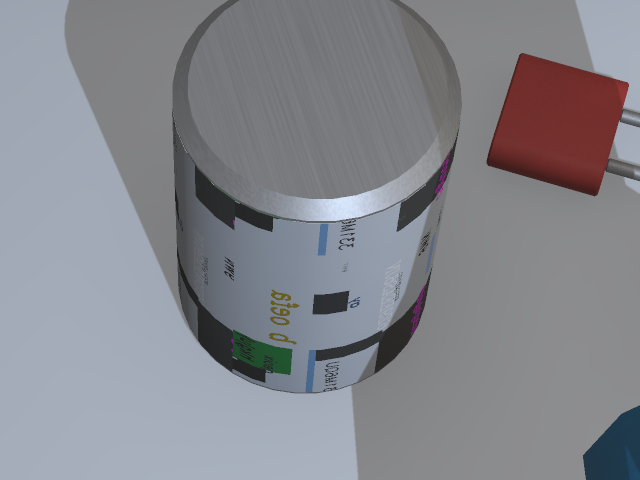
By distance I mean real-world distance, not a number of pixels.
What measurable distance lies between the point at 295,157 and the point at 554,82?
154 mm

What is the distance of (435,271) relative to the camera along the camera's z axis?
62.4 centimetres

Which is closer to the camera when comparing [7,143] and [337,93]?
[337,93]

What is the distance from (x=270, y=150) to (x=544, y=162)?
0.142 meters

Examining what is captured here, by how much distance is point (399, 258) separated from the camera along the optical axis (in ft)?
1.782

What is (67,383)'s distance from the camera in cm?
60.1

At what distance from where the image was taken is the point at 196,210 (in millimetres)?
536

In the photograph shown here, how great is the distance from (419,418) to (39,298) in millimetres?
118

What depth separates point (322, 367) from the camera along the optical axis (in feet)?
1.915

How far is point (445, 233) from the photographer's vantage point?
0.631m

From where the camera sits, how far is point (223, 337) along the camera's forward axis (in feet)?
1.918

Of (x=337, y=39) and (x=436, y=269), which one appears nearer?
(x=337, y=39)

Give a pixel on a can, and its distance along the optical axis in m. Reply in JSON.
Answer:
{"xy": [310, 184], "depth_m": 0.510}

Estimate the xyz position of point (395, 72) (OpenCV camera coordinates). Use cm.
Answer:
(1.9, -4.3, 52.7)

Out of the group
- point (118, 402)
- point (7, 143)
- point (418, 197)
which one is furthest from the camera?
point (7, 143)

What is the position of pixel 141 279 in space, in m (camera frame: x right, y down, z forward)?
(-0.053, 0.012, 0.619)

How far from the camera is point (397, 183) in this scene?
0.512 metres
